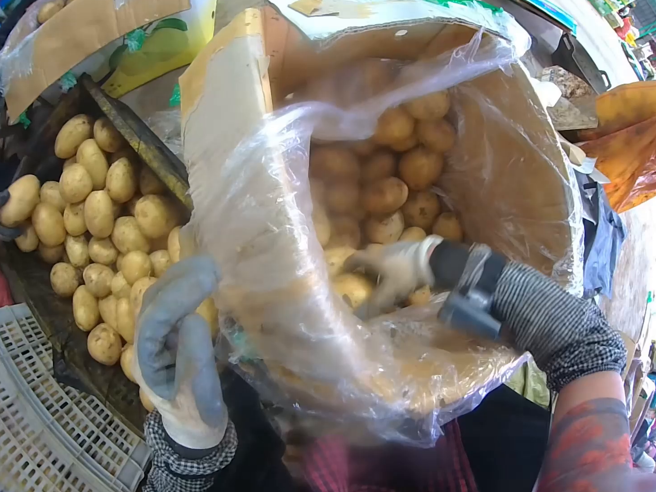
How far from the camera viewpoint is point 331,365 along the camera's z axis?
20.9 cm

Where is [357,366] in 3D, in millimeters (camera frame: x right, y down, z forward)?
(24, 99, 212)

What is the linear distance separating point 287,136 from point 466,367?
0.904 ft

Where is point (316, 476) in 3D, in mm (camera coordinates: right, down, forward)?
(-22, 325, 290)

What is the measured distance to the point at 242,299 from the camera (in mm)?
250

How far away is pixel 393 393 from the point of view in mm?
216

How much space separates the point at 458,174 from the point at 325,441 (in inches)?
20.16

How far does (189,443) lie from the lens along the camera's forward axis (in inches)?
6.11

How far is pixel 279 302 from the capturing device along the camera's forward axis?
0.219m

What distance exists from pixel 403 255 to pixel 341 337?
0.499 ft

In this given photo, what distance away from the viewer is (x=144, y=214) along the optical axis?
0.383 m

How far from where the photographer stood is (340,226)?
1.655 feet

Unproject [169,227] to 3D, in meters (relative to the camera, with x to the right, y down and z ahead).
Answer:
(-0.265, -0.031, 0.406)

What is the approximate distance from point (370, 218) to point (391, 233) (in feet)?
0.168

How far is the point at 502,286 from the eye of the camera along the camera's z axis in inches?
9.70

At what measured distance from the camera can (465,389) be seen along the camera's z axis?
0.754 ft
